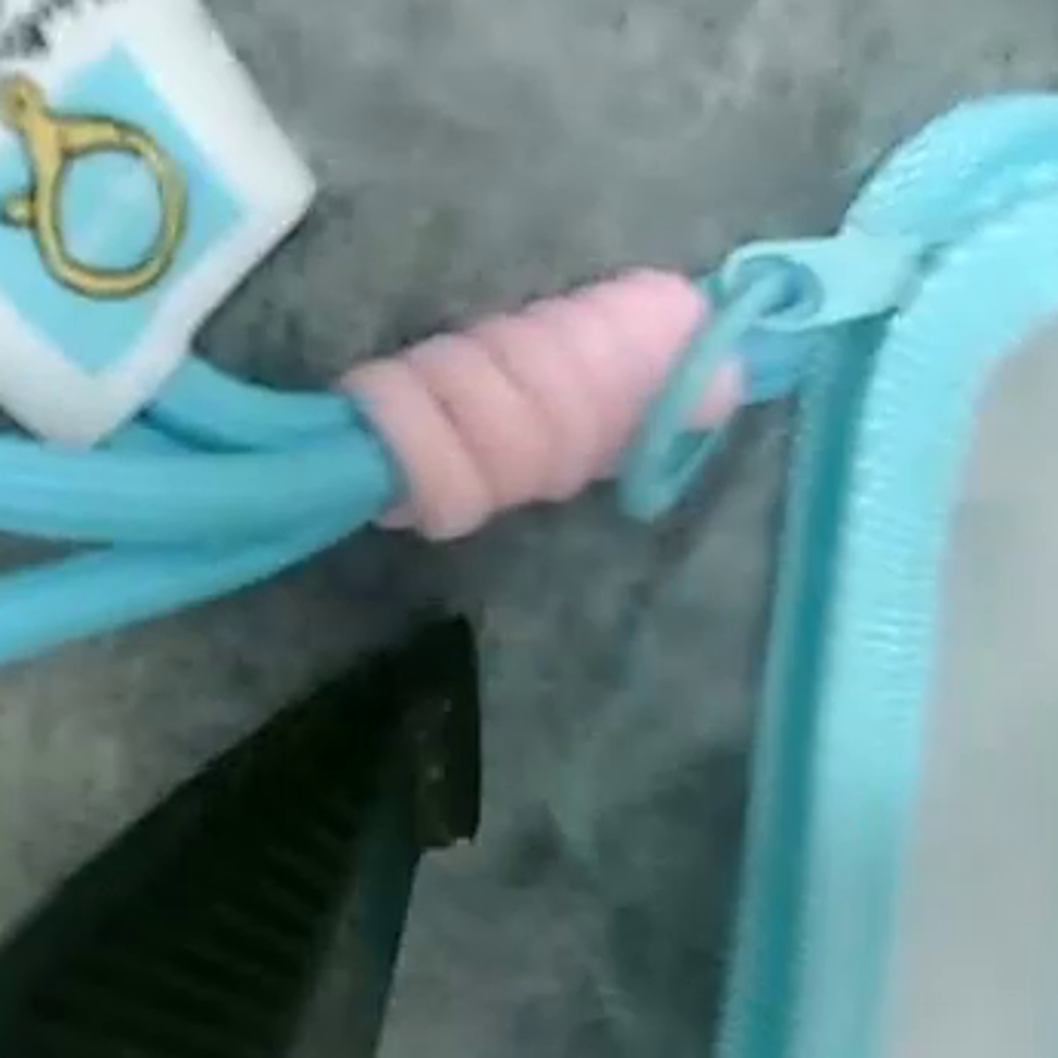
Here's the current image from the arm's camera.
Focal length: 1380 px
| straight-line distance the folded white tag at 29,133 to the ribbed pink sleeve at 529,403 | 41 millimeters. |
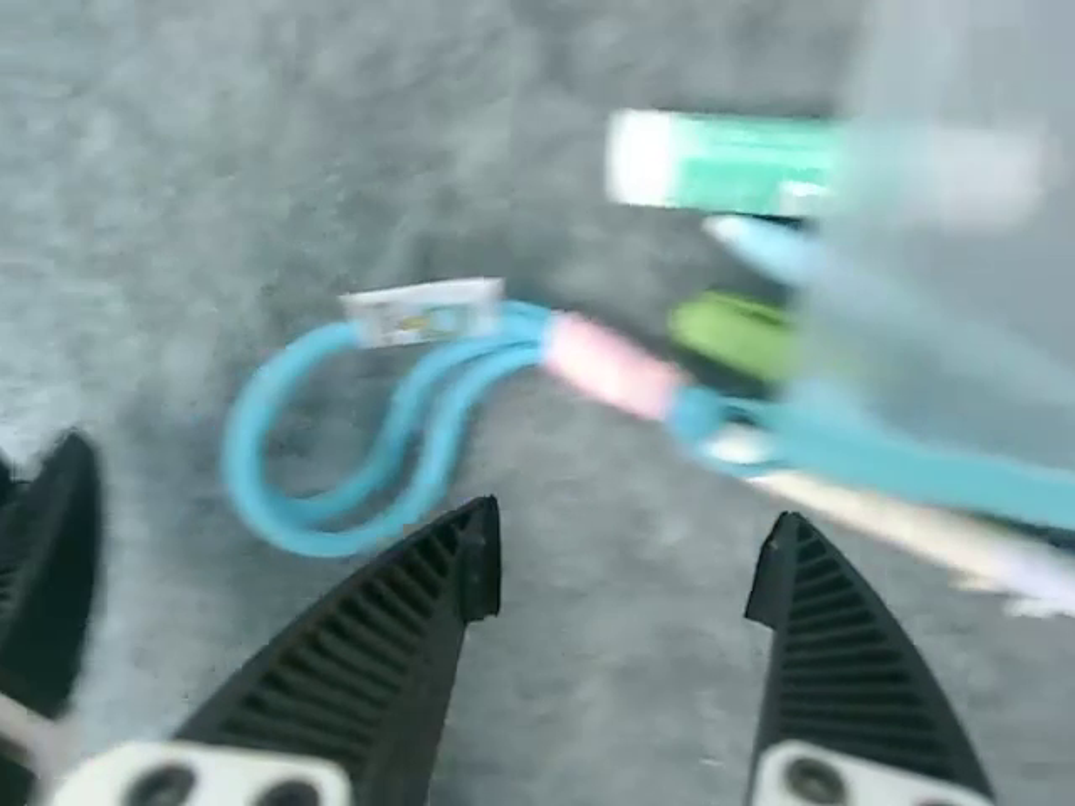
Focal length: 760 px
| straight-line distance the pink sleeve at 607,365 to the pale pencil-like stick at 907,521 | 76 millimeters. |
